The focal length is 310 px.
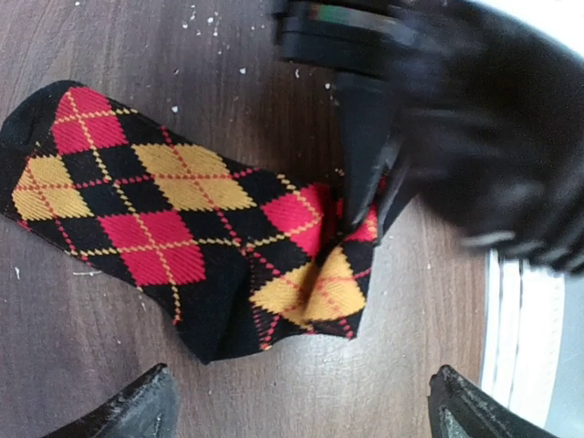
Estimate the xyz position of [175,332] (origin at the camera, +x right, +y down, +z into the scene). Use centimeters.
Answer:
(-5.8, 4.9, 13.0)

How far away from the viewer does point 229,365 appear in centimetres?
13.7

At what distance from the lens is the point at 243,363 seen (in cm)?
13.9

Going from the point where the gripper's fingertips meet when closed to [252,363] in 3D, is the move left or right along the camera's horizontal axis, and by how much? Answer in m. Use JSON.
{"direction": "left", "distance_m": 0.024}

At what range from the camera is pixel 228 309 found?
0.130m

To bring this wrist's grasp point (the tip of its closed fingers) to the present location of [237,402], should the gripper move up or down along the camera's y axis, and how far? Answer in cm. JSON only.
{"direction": "down", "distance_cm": 3.5}

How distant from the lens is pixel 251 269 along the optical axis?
134mm

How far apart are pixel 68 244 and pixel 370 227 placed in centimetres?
13.7

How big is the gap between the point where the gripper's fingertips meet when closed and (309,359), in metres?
0.057

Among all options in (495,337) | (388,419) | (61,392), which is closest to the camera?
(61,392)

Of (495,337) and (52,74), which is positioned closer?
(52,74)

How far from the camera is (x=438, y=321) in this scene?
174mm

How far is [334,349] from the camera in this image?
0.153 m

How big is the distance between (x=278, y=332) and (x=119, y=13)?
197 millimetres

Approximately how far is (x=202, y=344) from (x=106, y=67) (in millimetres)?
149

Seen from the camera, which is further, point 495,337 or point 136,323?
point 495,337

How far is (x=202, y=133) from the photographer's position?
0.140 meters

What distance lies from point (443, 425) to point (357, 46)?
0.372ft

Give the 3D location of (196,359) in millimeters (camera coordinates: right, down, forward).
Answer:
(-49, 63, 132)

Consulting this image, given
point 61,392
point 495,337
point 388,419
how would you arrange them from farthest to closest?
point 495,337 > point 388,419 > point 61,392

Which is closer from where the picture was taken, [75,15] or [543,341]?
[75,15]

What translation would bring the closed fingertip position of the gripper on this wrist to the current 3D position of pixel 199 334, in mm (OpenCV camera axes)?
(-45, -6, 32)

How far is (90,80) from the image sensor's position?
0.403 ft

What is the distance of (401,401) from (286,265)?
11.8cm

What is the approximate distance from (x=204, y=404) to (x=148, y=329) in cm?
4.7

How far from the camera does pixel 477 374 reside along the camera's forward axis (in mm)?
184

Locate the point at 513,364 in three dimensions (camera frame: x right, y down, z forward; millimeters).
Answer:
(177, 113, 196)
